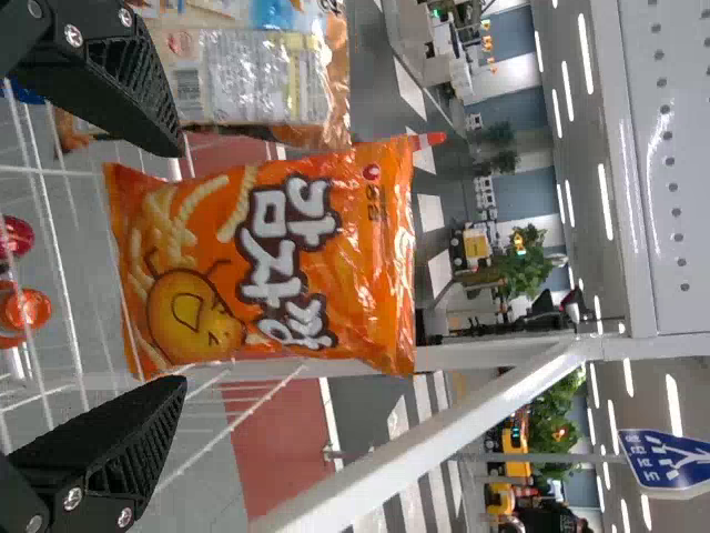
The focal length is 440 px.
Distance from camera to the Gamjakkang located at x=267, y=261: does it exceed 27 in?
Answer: no
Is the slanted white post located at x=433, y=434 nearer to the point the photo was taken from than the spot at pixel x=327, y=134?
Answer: yes
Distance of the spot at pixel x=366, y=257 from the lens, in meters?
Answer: about 0.296 m
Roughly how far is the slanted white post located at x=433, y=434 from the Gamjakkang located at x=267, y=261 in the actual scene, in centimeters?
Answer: about 15.2 cm
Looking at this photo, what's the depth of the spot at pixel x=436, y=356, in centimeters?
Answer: about 35.4 cm
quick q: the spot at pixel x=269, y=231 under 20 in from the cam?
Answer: yes
